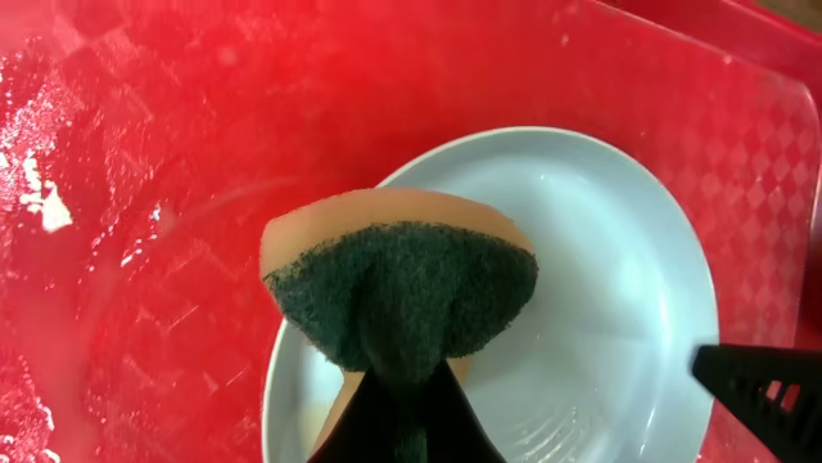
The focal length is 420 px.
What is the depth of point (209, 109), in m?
0.126
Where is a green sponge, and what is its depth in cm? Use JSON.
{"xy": [403, 293], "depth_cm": 7.6}
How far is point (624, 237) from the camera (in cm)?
17.5
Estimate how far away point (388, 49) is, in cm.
14.3
